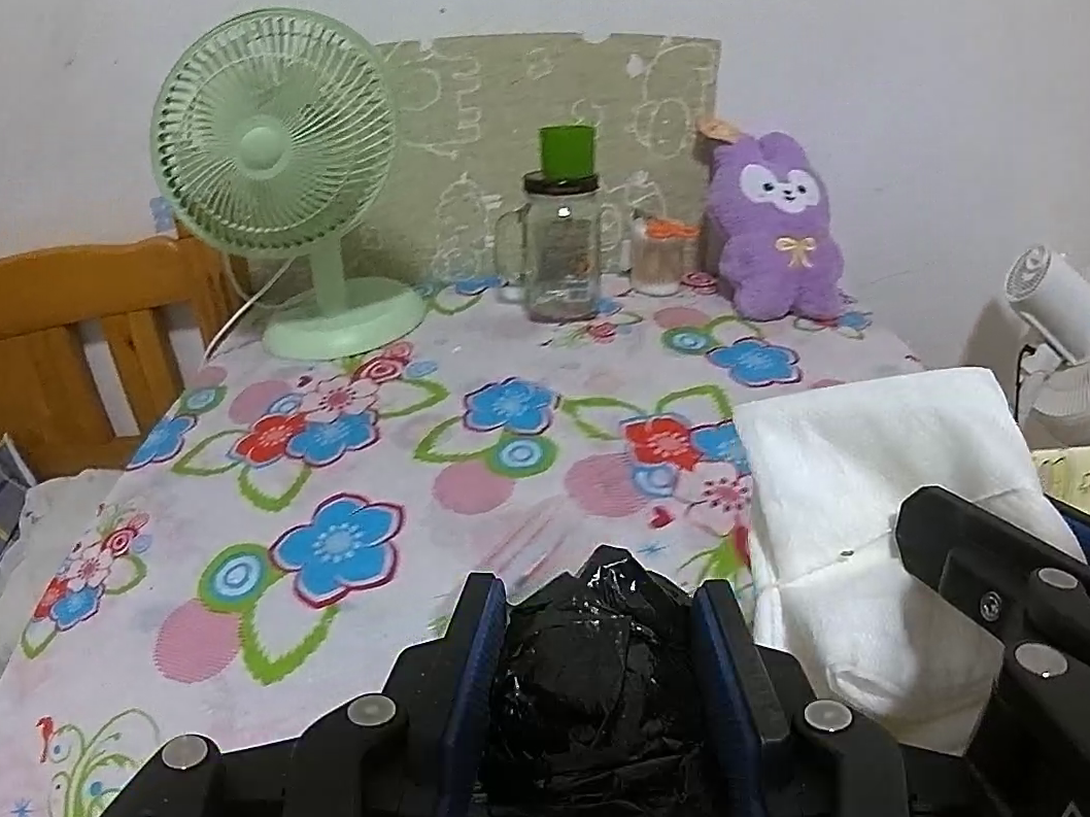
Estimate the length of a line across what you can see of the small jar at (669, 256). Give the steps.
Physical span ≈ 7.0 cm
Opposite edges: (630, 253), (694, 258)
Span in the image = √((694 - 630)² + (258 - 253)²) = 64 px
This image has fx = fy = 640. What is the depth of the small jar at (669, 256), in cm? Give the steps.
Distance = focal length · physical span / span in the image = 640 · 7.0 / 64 = 70.0 cm
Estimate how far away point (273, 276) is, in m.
0.685
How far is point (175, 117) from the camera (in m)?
0.379
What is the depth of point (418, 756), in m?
0.070
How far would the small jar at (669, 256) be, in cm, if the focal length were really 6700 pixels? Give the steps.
Distance = focal length · physical span / span in the image = 6700 · 7.0 / 64 = 732.8 cm
